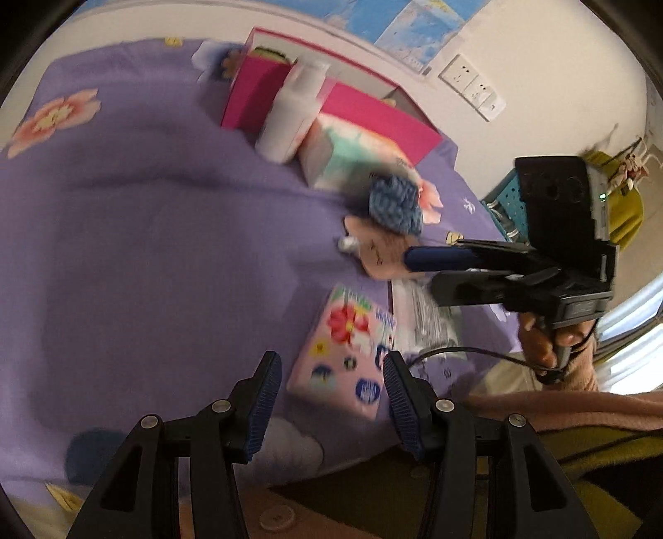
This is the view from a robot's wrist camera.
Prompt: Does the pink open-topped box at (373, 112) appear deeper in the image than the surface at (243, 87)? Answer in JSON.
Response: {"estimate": true}

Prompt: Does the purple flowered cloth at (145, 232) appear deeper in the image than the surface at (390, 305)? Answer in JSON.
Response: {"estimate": false}

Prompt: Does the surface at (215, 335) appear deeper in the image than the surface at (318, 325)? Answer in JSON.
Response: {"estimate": false}

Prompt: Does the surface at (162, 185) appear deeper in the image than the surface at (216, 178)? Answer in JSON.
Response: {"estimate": false}

